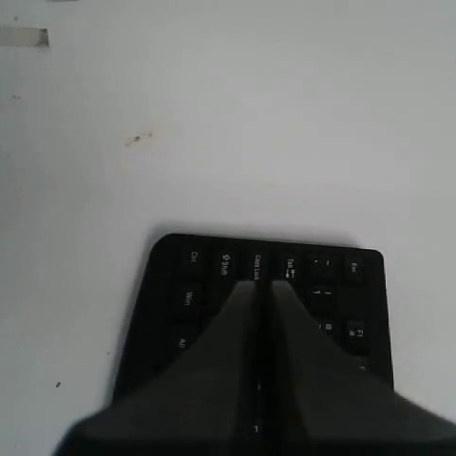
Operator: Is the keyboard at 193,271 leftward or rightward of the gripper?
A) right
B) left
Robot: B)
Operator: Robot, how far forward along the gripper's axis is the keyboard at 193,271 from your fingertips?
A) 0.069m
B) 0.141m
Robot: B)
